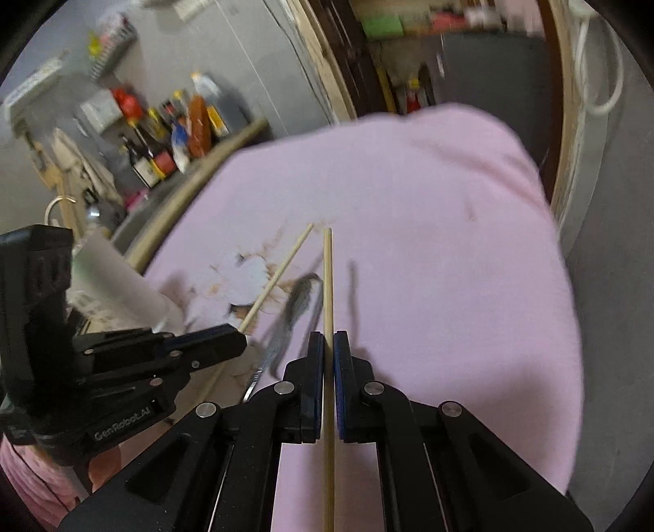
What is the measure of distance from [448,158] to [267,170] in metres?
0.25

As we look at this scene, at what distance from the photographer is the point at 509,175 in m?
0.16

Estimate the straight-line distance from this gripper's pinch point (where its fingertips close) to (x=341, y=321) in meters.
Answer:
0.04

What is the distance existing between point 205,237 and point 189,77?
0.70m

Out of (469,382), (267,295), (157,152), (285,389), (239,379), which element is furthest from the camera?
(157,152)

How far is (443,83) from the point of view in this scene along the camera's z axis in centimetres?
74.5

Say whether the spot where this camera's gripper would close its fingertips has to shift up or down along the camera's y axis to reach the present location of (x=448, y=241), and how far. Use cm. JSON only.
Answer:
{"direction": "up", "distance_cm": 5.9}

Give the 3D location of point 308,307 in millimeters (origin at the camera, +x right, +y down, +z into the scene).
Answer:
(-11, 25, 180)

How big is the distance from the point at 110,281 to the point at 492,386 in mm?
285

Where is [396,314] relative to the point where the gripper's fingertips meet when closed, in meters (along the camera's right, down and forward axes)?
(0.044, -0.011, 0.020)

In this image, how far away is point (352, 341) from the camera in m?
0.15

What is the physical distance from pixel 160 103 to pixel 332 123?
67.9cm

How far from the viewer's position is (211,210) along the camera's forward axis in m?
0.34

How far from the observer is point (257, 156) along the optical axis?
1.295ft

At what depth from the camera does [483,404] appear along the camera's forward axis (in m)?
0.10

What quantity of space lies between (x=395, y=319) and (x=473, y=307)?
5.0cm

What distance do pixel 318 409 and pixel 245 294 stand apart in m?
0.15

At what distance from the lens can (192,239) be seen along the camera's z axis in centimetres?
31.8

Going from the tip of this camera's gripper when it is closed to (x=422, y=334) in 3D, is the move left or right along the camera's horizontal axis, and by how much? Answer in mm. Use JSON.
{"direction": "right", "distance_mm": 56}

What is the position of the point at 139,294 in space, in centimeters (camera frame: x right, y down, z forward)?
(-17.3, 2.0, 18.8)

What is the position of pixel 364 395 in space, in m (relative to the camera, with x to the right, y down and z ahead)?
(0.013, 0.041, 0.076)

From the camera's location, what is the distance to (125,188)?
0.70m

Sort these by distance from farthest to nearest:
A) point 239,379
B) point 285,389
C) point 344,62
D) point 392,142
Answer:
point 344,62 > point 392,142 > point 239,379 > point 285,389

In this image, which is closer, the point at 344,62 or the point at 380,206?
the point at 380,206

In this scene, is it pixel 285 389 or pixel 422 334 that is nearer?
pixel 285 389

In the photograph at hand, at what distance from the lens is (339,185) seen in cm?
25.3

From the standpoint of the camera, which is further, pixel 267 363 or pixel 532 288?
pixel 267 363
